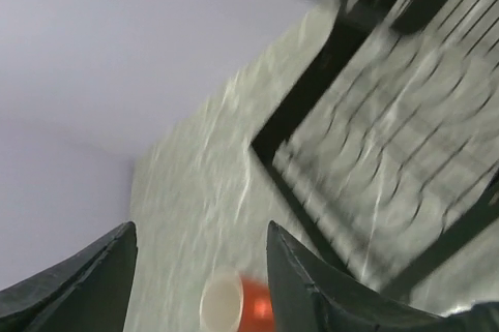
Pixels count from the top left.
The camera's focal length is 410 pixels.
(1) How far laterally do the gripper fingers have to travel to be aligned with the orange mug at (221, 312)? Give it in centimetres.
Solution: 1.3 centimetres right.
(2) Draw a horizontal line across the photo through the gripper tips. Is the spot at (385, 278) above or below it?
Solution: Below.
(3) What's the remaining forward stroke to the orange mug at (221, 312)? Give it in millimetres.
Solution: Approx. 119 millimetres.
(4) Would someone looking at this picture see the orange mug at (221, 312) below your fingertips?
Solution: Yes.
